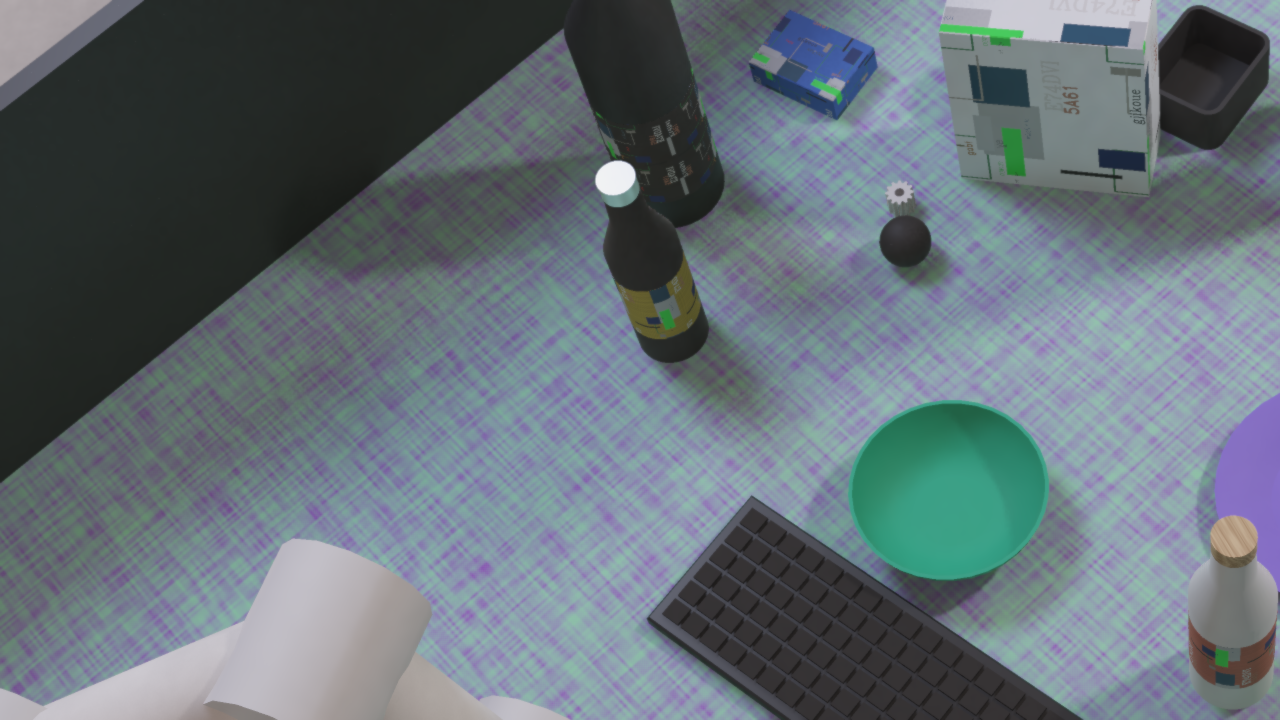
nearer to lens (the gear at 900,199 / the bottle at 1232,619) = the bottle
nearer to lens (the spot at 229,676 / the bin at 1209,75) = the spot at 229,676
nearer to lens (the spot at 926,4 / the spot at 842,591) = the spot at 842,591
